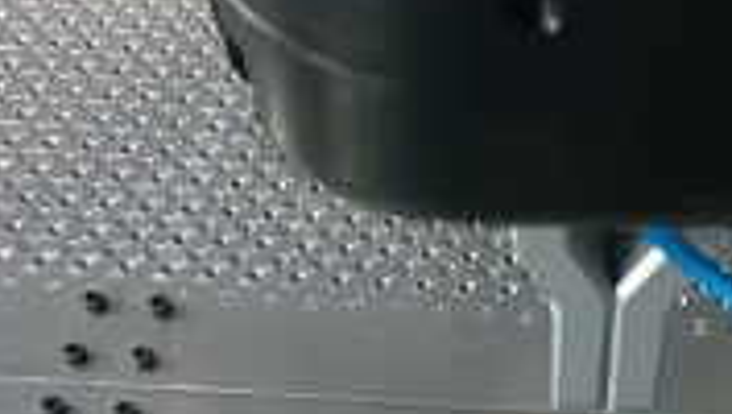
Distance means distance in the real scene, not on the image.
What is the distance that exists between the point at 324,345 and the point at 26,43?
0.281 m

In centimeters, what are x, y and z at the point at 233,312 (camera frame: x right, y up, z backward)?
(-6.0, -4.8, -58.4)

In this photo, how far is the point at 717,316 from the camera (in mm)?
563

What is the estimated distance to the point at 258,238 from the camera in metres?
0.616

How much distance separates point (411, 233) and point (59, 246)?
0.546 ft

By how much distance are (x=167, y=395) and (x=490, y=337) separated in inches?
5.64

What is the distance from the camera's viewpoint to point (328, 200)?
0.634 metres

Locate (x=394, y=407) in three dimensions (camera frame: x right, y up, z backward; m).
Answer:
(0.012, -0.086, -0.539)

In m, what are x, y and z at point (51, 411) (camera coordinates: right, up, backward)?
(-0.132, -0.087, -0.545)

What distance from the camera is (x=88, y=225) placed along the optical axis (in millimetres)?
629

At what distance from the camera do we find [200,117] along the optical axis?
682mm

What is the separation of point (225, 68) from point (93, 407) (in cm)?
23.1

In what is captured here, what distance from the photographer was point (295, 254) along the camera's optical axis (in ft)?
1.991

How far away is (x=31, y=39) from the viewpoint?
73.8cm

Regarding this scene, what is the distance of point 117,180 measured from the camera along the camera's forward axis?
65.3 cm

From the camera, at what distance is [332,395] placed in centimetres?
54.6
